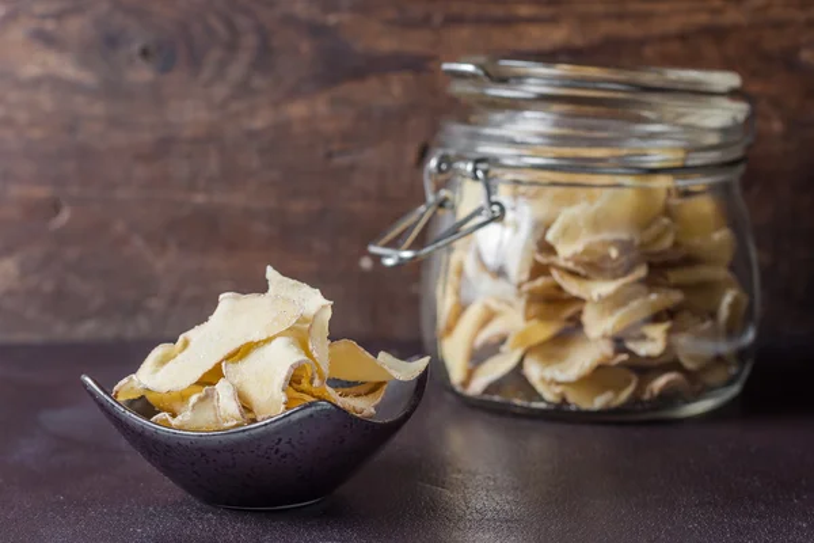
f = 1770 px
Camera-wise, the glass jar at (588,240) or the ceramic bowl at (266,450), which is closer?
the ceramic bowl
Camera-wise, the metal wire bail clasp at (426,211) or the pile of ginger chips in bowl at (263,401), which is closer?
the pile of ginger chips in bowl
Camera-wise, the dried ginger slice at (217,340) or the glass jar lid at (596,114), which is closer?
the dried ginger slice
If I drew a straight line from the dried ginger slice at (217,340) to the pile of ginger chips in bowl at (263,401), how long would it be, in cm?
about 2.6 cm
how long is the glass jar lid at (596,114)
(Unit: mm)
about 107 mm
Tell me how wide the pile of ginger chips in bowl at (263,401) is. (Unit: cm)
about 9.5 cm
